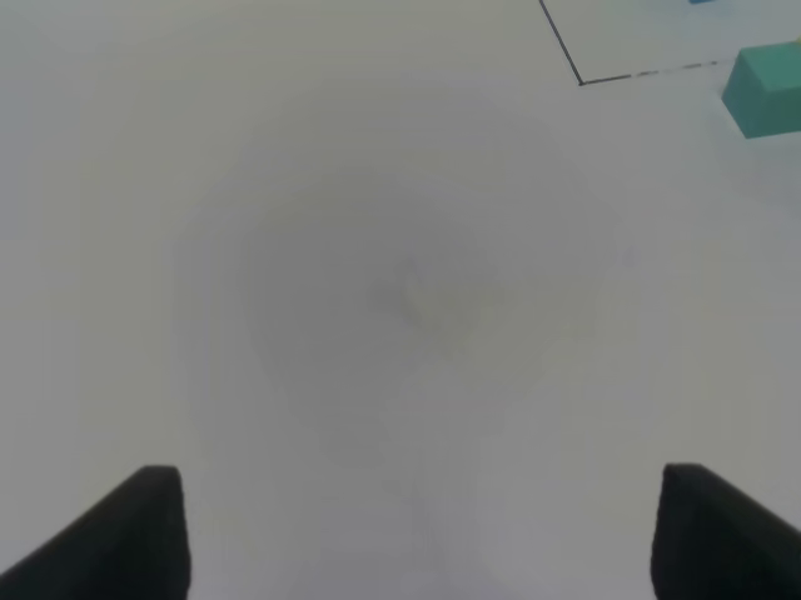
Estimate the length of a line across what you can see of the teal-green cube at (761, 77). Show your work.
True size ≈ 5.6 cm
Opposite edges: (761, 46), (761, 136)
Apparent size = 136 − 46 = 90 px
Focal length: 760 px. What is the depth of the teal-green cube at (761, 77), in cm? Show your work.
Distance from the camera = focal length × true size / apparent size = 760 × 5.6 / 90 = 47.3 cm
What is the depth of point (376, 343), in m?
0.408
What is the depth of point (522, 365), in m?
0.396
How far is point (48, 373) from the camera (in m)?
0.407
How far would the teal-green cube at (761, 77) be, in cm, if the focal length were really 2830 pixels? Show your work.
Distance from the camera = focal length × true size / apparent size = 2830 × 5.6 / 90 = 176.1 cm
